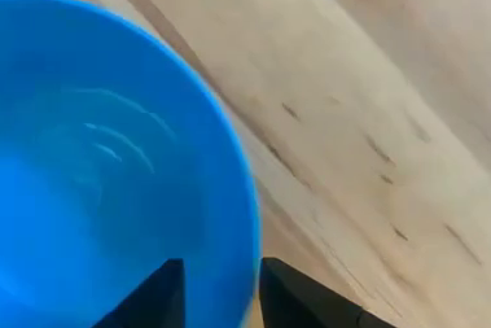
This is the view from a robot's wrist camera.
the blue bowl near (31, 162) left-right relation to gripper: Left.
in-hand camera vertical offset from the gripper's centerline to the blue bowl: Up by 0.017 m.
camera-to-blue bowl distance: 0.146 m.
